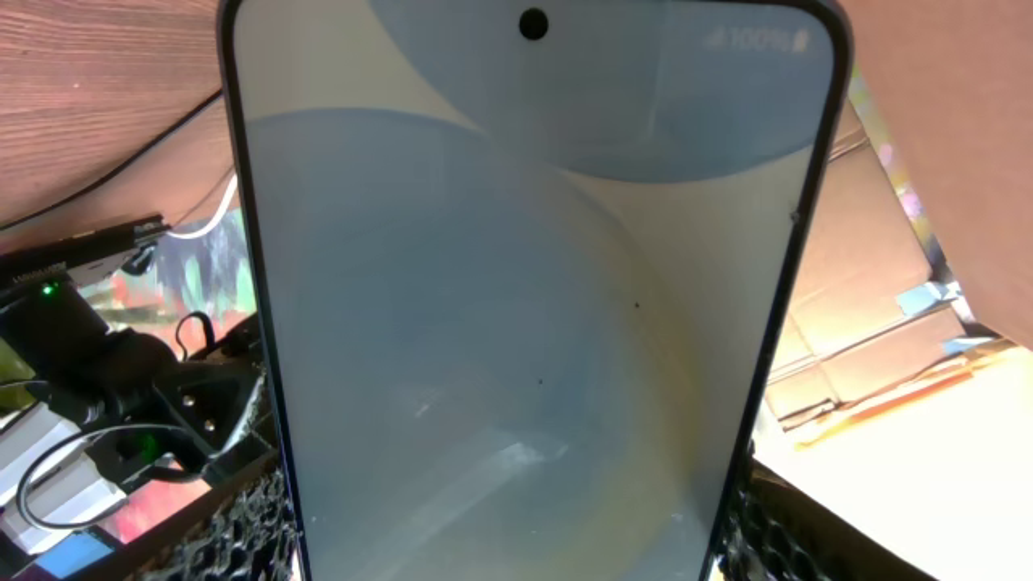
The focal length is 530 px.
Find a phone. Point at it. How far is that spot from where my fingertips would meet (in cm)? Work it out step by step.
Where the fingertips would meet: at (512, 476), depth ~ 9.5 cm
Phone: at (528, 168), depth ~ 6.8 cm
Ahead = object depth - fingertip depth = 6.8 - 9.5 = -2.7 cm
Right of the fingertips ~ 0.2 cm
Down from the fingertips ~ -5.0 cm
Total distance = sqrt(ahead**2 + right**2 + down**2) = sqrt((-2.7)**2 + 0.2**2 + (-5.0)**2) = 5.7 cm
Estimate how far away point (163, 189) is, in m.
0.517
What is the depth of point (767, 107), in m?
0.064
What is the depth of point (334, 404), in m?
0.081
